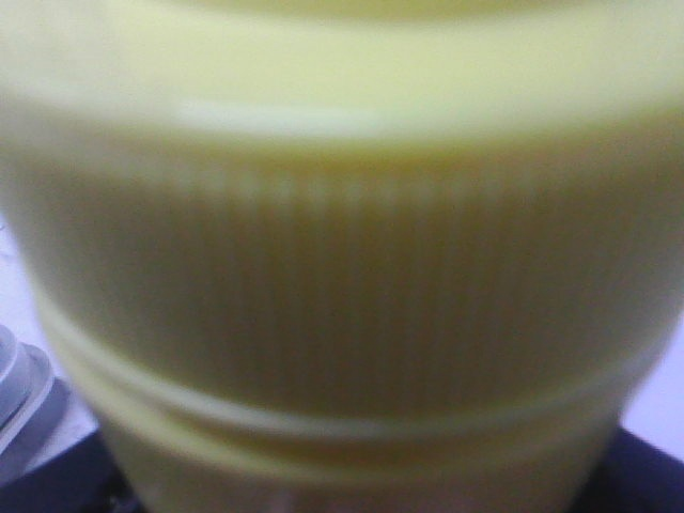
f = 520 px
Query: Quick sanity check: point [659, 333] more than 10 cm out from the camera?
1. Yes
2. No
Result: 1
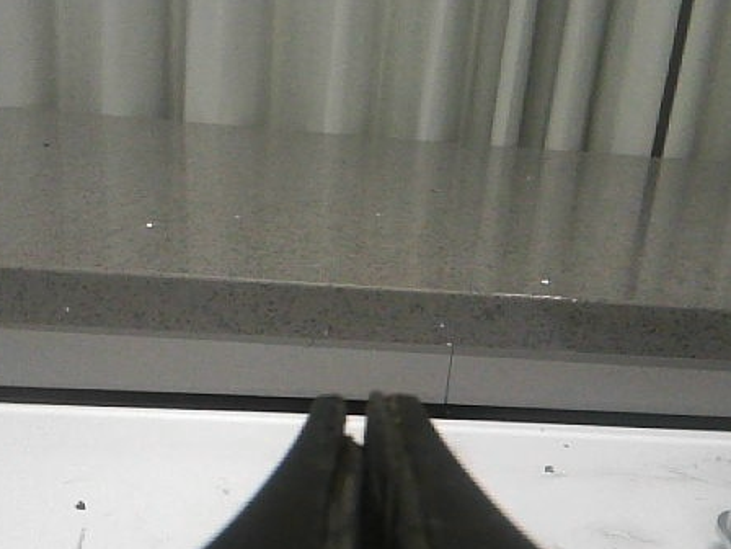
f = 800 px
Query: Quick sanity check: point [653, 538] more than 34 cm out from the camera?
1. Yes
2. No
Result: 1
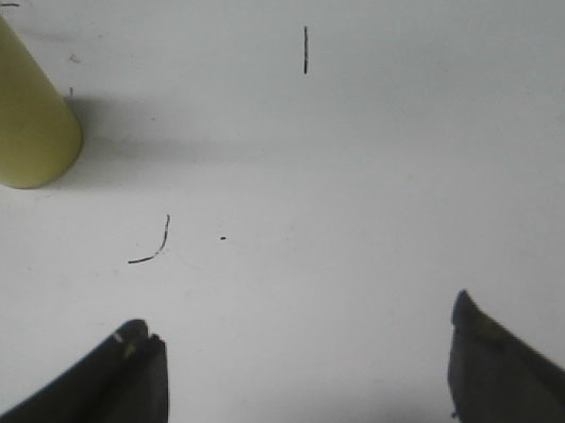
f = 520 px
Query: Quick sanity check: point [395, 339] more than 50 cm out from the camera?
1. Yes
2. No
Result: 2
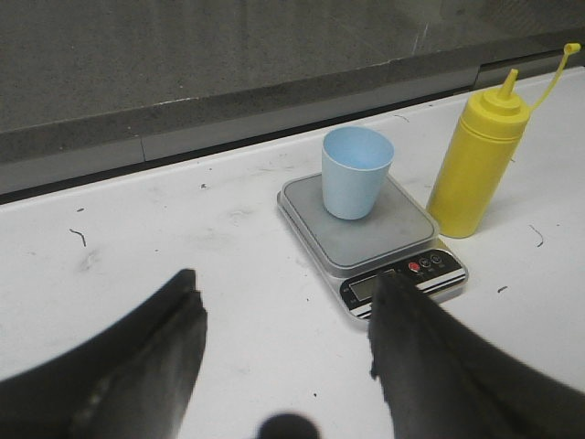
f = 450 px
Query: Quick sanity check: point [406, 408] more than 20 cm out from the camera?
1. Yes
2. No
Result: 2
